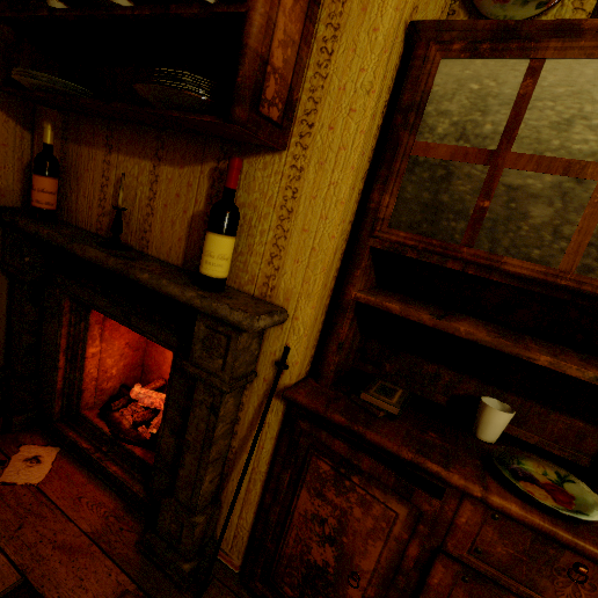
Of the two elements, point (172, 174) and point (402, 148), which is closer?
point (402, 148)

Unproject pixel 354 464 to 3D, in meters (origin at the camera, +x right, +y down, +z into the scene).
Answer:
(0.18, 0.54, 1.22)

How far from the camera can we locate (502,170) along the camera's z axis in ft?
3.68

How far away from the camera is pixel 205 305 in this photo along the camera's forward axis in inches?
49.1

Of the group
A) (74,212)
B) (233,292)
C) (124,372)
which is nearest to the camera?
(233,292)

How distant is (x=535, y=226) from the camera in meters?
1.09

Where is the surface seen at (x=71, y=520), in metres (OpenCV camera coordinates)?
(-1.05, 1.02, 1.60)

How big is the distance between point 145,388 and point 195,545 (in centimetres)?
105

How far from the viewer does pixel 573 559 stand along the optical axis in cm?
104

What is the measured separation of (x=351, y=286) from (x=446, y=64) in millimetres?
736

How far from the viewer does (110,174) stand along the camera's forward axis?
1.72 metres

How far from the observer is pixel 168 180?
5.13ft

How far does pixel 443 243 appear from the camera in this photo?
3.96ft

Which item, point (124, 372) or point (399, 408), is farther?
point (124, 372)

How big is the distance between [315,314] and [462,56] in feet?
2.96

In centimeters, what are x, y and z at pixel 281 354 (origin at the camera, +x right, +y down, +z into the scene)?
(-7, 21, 140)

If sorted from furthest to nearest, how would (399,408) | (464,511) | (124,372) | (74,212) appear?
(124,372)
(74,212)
(399,408)
(464,511)

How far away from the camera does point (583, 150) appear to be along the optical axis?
103 cm

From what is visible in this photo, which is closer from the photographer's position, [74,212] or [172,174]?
[172,174]

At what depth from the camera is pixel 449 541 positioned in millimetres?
1169

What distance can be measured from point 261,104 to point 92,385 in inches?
73.9

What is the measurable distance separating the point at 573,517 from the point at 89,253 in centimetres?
188

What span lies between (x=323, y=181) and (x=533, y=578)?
4.41 feet
